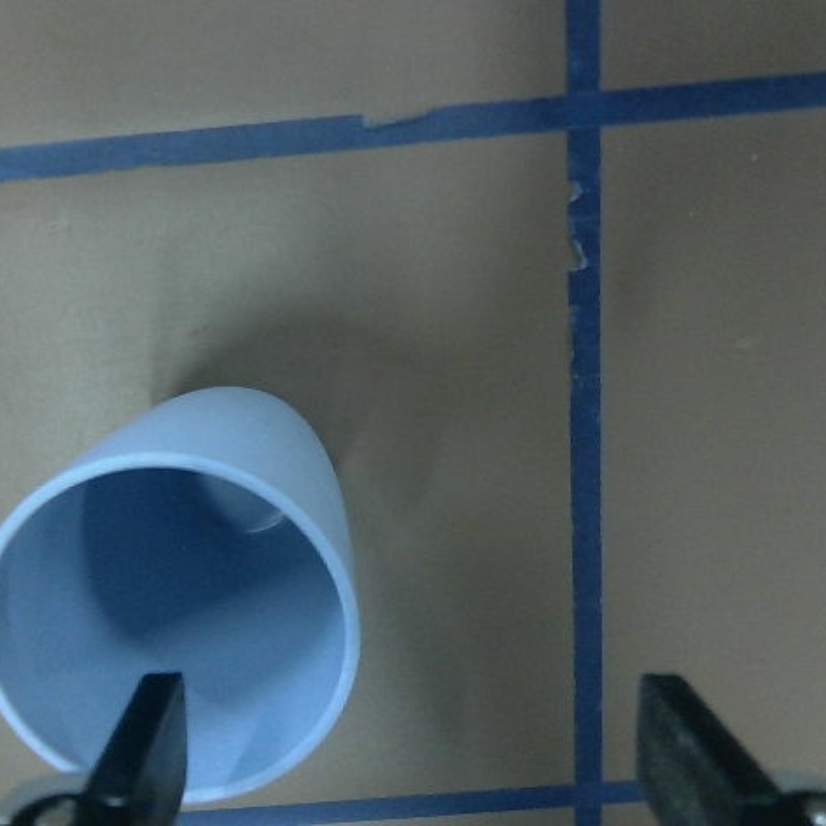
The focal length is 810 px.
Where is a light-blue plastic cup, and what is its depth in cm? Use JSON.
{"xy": [186, 550], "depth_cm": 25.4}
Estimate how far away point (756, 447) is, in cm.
26.2
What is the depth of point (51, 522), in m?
0.193
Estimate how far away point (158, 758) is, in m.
0.119
